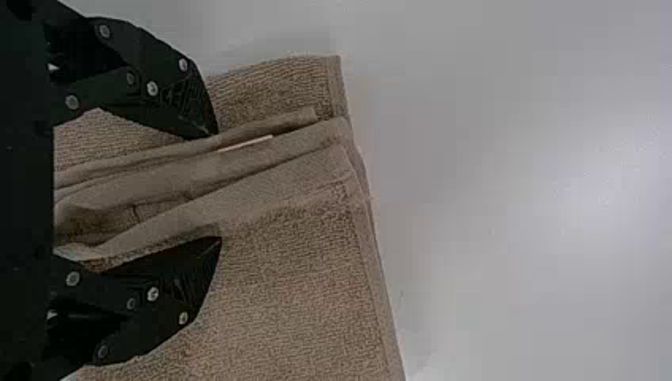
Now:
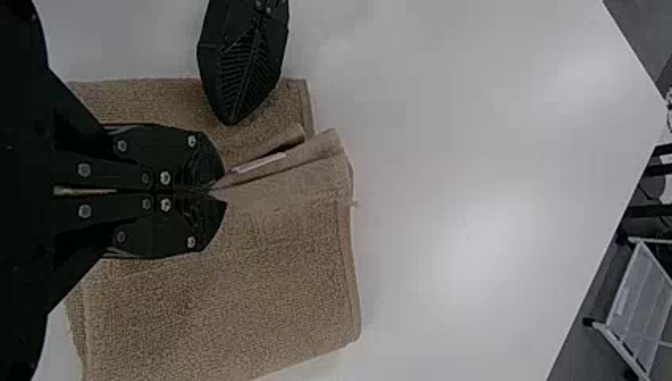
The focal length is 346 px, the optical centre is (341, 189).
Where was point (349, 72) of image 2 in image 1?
out of view
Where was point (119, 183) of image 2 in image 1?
on the gripper
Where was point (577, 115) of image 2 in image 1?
out of view
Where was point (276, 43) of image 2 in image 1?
out of view
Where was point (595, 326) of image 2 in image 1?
out of view
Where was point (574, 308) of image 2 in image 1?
out of view
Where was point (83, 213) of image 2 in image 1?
on the gripper
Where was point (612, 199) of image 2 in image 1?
out of view
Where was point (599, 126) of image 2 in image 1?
out of view
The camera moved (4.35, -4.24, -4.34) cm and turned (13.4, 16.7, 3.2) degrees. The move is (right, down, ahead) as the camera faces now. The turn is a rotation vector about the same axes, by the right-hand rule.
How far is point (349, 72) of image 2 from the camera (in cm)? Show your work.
In image 1: out of view, so can't triangulate
Depth ~ 33.0 cm
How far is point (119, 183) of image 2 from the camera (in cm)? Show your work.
In image 1: it moves with the camera, so can't triangulate
Depth ~ 12.2 cm
